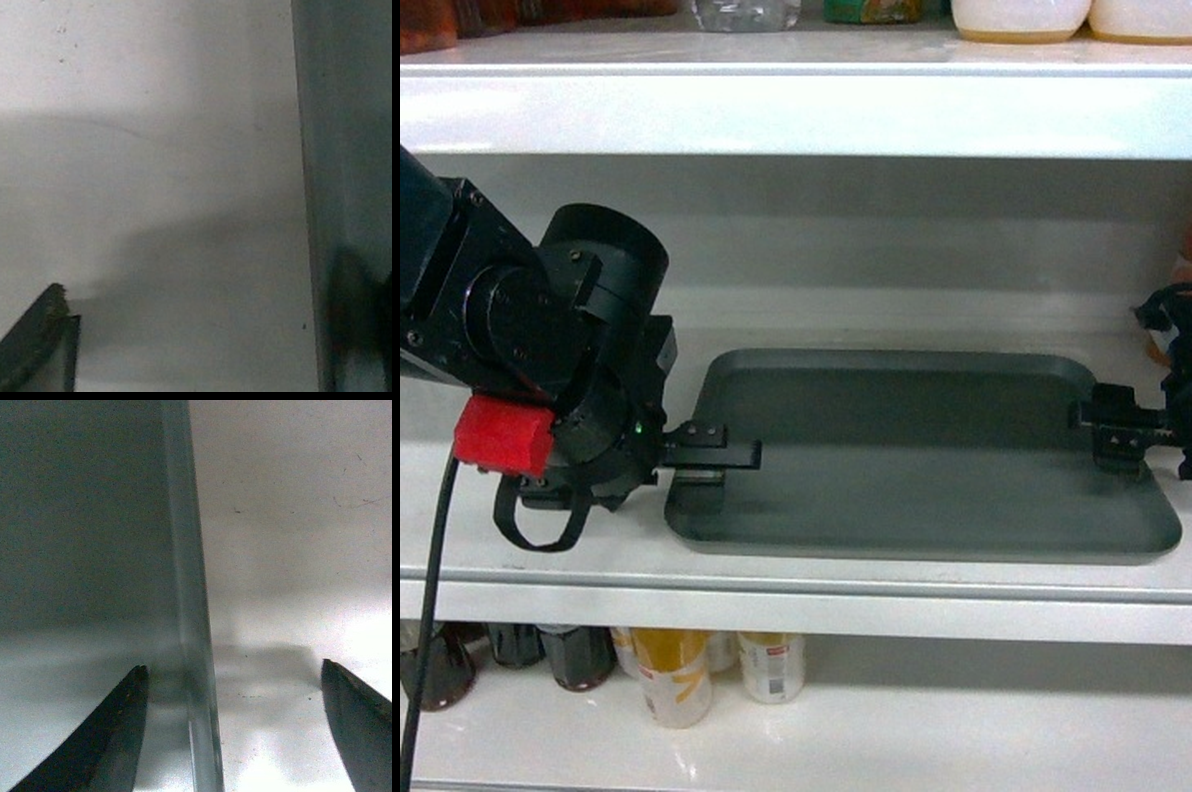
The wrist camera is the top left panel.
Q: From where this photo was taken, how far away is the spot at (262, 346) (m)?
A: 0.102 m
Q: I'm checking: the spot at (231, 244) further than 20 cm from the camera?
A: no
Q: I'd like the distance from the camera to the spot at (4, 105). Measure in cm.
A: 10.4 cm
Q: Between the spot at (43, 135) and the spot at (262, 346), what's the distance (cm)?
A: 5.0 cm
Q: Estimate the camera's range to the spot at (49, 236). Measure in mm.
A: 103 mm
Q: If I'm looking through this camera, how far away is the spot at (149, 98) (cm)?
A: 10.4 cm
